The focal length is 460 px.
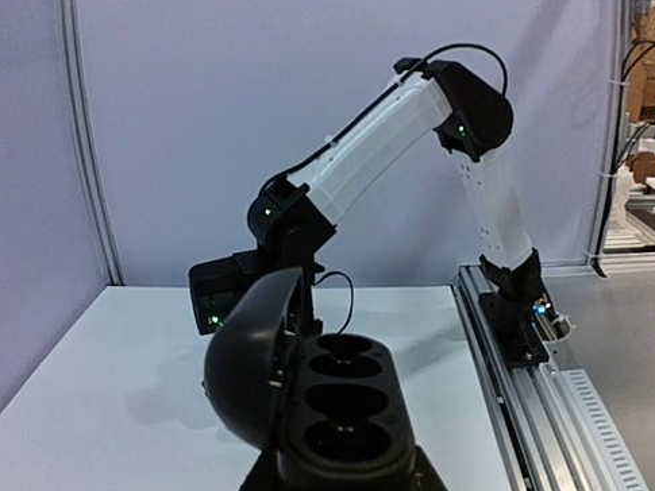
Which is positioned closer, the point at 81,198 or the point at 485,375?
the point at 485,375

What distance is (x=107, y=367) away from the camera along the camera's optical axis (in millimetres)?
663

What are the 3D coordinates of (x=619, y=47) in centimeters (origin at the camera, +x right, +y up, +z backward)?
(53.3, 35.8, -67.2)

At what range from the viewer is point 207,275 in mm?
437

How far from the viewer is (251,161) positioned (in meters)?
0.831

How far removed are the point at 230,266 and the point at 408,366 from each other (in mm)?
329

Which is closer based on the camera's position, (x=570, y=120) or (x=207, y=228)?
(x=570, y=120)

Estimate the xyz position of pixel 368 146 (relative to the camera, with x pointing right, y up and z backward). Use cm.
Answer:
(4.0, 9.7, -44.3)

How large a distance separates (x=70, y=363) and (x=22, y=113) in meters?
0.424

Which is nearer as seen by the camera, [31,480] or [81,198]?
[31,480]

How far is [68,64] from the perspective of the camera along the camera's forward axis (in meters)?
0.748

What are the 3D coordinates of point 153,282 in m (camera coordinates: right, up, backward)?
(-0.379, -0.083, -0.955)

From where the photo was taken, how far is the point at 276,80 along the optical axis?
767mm

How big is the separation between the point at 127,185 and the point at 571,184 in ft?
2.895

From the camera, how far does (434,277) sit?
0.907 m

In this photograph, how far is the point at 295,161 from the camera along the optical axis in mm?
827

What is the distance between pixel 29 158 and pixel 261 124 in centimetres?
42.2

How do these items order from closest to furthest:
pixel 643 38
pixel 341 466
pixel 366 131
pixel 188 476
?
pixel 341 466 → pixel 366 131 → pixel 188 476 → pixel 643 38

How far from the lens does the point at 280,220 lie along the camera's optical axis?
425 millimetres

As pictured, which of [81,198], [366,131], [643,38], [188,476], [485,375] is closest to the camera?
[366,131]

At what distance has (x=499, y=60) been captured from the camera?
0.695 m

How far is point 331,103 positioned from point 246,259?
0.422 metres

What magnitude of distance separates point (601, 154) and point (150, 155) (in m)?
0.878
